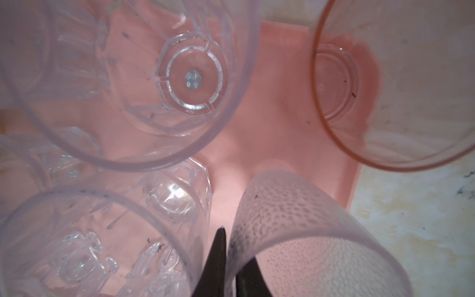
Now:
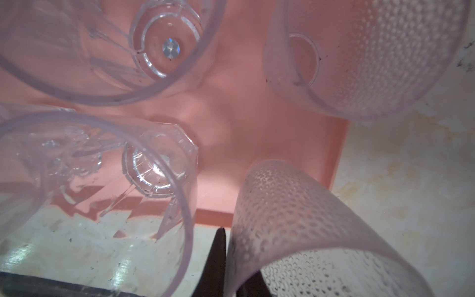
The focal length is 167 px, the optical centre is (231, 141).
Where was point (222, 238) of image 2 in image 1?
on the gripper
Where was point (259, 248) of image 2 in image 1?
moved
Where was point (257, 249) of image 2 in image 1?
moved
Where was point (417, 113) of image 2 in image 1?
[413, 237]
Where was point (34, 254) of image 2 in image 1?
out of view
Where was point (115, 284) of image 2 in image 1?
out of view
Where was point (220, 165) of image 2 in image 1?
hidden
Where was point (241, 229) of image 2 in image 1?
moved
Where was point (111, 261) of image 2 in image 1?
out of view
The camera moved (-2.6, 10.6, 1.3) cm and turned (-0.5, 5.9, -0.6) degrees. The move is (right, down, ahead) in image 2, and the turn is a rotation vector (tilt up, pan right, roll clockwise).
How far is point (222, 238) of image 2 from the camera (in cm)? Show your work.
Match in image 1: it moves with the camera, so can't triangulate
Depth by eye ≈ 8.3 cm
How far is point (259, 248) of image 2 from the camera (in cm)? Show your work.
Match in image 1: it moved, so can't triangulate
Depth by eye ≈ 6.4 cm
